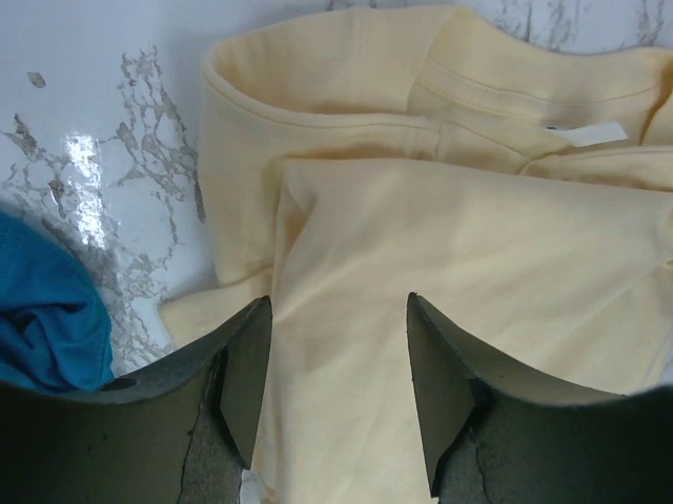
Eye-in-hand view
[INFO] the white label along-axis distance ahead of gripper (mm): 98
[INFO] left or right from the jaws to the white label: right
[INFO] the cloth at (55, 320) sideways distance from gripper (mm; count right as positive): -95
